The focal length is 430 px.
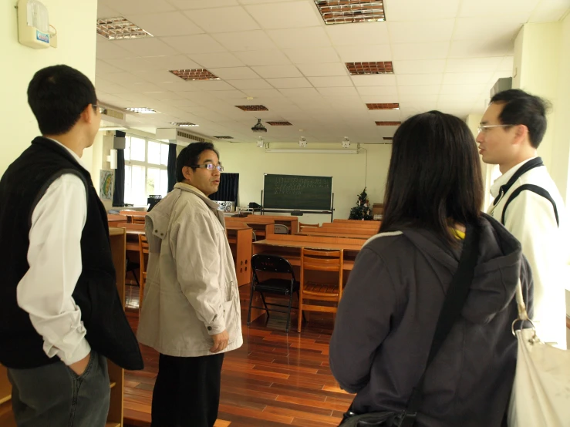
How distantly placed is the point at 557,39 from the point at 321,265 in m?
3.12

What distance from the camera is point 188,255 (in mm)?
1778

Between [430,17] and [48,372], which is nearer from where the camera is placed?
[48,372]

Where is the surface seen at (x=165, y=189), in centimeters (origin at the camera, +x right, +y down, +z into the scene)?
(-402, -79, 1459)

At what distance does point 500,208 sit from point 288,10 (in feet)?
11.0

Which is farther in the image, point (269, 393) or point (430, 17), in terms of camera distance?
point (430, 17)

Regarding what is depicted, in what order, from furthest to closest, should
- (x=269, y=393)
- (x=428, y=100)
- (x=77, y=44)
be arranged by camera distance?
(x=428, y=100) > (x=269, y=393) > (x=77, y=44)

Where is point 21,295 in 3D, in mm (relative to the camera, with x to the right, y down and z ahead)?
(-633, 197, 1039)

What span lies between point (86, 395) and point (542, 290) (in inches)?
51.6

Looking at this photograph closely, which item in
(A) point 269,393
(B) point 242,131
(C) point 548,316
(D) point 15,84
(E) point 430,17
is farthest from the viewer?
(B) point 242,131

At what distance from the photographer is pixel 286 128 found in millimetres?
11453

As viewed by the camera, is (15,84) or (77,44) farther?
(77,44)

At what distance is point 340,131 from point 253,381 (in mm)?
9324

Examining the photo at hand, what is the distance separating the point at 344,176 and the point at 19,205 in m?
13.8

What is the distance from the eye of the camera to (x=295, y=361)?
3.58 m

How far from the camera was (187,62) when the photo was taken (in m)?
5.98

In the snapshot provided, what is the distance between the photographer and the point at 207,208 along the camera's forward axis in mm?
1928

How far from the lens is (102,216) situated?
1.23 meters

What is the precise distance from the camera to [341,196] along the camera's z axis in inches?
574

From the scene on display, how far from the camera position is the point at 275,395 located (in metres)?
2.94

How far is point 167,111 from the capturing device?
9.71 meters

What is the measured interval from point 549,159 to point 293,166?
11150 millimetres

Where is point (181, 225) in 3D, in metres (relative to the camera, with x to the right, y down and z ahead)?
(-0.43, 0.05, 1.81)
